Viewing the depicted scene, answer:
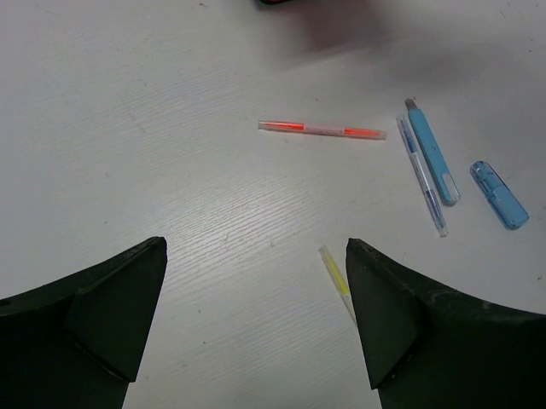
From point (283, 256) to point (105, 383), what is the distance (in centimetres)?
26.0

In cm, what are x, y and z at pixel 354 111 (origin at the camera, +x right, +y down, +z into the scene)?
(10.7, -11.8, 40.8)

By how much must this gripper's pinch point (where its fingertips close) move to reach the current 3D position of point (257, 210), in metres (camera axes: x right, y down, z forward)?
(-0.005, -0.013, 0.210)

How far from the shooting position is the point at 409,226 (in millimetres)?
370

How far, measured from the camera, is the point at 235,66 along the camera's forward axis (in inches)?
16.22

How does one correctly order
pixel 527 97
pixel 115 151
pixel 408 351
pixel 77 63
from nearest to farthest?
pixel 408 351 < pixel 115 151 < pixel 77 63 < pixel 527 97

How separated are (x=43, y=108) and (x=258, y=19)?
28.3cm

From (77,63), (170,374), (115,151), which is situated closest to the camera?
(170,374)

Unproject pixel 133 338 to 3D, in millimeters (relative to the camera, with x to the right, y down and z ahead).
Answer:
(-46, 46, 115)

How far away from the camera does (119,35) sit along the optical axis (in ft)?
1.34

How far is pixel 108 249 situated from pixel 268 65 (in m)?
0.28

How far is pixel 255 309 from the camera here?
330mm

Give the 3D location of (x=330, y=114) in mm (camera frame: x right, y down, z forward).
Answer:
(77, -112, 404)

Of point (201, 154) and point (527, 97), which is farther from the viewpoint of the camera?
point (527, 97)

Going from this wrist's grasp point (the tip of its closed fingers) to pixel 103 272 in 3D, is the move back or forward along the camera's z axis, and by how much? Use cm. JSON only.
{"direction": "back", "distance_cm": 4.9}

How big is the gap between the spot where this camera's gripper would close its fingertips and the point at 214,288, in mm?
199

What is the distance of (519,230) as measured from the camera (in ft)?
1.25

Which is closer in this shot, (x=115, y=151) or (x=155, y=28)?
(x=115, y=151)

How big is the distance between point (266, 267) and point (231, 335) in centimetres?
7.4

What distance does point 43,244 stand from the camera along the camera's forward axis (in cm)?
33.0

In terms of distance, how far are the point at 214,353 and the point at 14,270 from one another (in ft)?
0.69

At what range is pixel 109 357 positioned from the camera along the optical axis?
0.10 meters

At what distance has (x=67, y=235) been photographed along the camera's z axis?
335 mm

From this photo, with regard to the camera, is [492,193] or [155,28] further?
[155,28]

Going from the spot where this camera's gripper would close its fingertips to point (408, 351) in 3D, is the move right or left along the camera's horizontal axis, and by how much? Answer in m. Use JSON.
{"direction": "right", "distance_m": 0.041}

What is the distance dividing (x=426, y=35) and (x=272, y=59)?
0.728 feet

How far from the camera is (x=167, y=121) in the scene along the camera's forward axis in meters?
0.38
